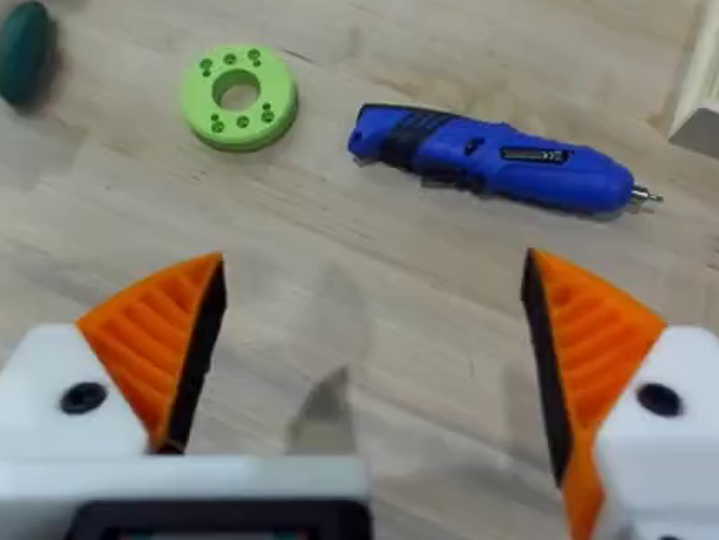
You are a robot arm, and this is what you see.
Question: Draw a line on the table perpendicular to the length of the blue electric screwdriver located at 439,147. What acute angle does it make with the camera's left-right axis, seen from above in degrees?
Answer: 74 degrees

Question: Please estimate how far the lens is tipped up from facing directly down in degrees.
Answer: 15 degrees

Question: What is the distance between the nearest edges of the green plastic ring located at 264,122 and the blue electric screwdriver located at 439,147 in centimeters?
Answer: 5.1 cm

